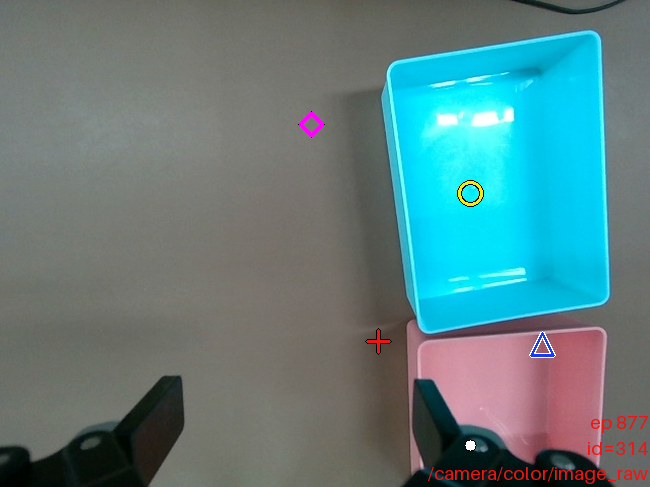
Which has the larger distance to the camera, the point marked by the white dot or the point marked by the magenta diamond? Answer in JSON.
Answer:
{"estimate": "point marked by the magenta diamond"}
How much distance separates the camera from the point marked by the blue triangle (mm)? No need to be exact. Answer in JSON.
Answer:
{"estimate_mm": 583}
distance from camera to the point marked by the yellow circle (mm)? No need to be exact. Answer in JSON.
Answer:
{"estimate_mm": 551}
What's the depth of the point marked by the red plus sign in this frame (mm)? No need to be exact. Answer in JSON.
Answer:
{"estimate_mm": 578}
